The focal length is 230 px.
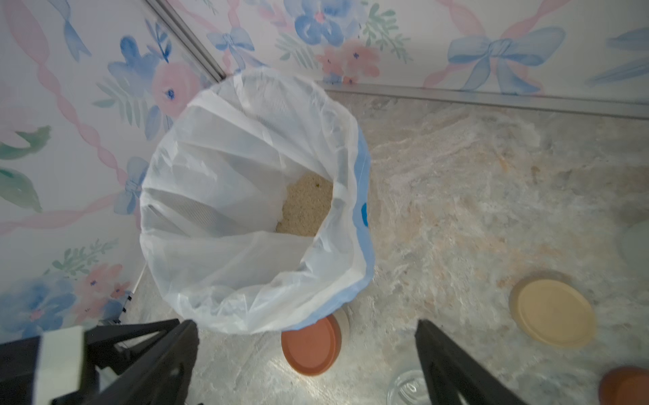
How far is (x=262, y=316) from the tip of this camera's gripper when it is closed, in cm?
11.3

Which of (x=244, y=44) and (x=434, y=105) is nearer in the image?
(x=434, y=105)

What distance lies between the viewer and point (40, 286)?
47.9 centimetres

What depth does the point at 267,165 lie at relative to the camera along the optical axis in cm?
38.1

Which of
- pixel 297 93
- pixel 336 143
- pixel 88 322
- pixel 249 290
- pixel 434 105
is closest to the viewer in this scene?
pixel 249 290

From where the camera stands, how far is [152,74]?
57.8 centimetres

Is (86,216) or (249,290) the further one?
(86,216)

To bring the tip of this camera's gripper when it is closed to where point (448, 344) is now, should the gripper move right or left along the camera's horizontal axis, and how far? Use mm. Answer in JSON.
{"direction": "right", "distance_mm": 46}

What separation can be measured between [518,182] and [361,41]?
0.369m

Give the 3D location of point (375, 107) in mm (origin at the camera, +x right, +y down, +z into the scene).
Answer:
(143, -198, 504)

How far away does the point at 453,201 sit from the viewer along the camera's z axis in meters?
0.400

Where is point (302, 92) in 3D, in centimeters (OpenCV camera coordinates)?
(-0.8, -10.5, 23.3)

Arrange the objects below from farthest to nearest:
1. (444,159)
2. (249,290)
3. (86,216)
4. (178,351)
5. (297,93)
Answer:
1. (86,216)
2. (444,159)
3. (297,93)
4. (249,290)
5. (178,351)

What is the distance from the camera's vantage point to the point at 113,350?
23.5 centimetres

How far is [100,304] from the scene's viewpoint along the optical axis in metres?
0.590

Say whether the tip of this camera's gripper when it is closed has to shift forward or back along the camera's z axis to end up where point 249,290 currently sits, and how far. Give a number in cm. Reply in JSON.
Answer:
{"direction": "forward", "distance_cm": 9.3}

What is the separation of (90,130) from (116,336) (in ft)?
1.543

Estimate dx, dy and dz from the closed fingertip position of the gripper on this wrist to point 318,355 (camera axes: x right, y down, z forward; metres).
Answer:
(0.011, 0.143, 0.213)

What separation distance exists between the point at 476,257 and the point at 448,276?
53 millimetres

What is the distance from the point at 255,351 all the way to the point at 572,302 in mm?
501

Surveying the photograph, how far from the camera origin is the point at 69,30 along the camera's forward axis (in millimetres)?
433

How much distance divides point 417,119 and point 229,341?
0.571 metres

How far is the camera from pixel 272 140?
1.078ft

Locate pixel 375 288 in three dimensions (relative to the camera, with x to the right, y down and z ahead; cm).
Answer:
(11.5, 14.3, 40.4)

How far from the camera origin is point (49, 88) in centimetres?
42.6

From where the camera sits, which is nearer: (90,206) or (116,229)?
(90,206)

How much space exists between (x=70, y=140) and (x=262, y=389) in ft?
1.977
